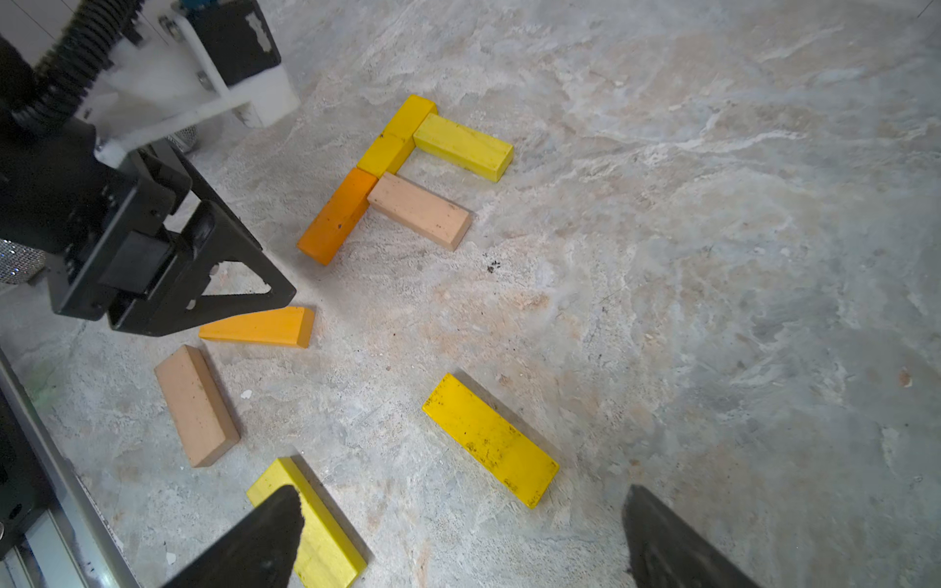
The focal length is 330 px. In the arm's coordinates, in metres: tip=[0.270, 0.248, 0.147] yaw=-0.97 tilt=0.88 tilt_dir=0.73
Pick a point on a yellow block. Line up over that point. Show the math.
Yellow block: pixel (488, 439)
Going straight down, the gripper lands at: (487, 480)
Offset right in the image ≈ 0.002 m
Offset up in the image ≈ 0.023 m
Image right, in the arm's axes = (cos(yaw), sin(yaw)) = (cos(-0.97), sin(-0.97)) = (0.565, -0.825)
Image up, in the arm's axes = (-sin(yaw), cos(yaw)) = (0.825, 0.565)
Move = offset right × image right + offset up × image up = 0.002 × (0.565, -0.825) + 0.023 × (0.825, 0.565) = (0.020, 0.011) m
New position = tip + move = (0.270, 0.248) + (0.020, 0.011) = (0.290, 0.259) m
Distance to move = √(0.020² + 0.011²) = 0.023 m
Lined up already (within 0.02 m)? 0.023 ≥ 0.02, so no
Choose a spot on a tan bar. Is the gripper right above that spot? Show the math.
Tan bar: pixel (420, 209)
Going straight down, the gripper lands at: (487, 480)
Offset right in the image ≈ -0.052 m
Offset up in the image ≈ 0.195 m
Image right, in the arm's axes = (cos(yaw), sin(yaw)) = (cos(-0.97), sin(-0.97)) = (0.565, -0.825)
Image up, in the arm's axes = (-sin(yaw), cos(yaw)) = (0.825, 0.565)
Move = offset right × image right + offset up × image up = -0.052 × (0.565, -0.825) + 0.195 × (0.825, 0.565) = (0.131, 0.153) m
New position = tip + move = (0.270, 0.248) + (0.131, 0.153) = (0.401, 0.401) m
Distance to move = √(0.131² + 0.153²) = 0.201 m
Lined up (within 0.02 m)? 0.201 ≥ 0.02, so no
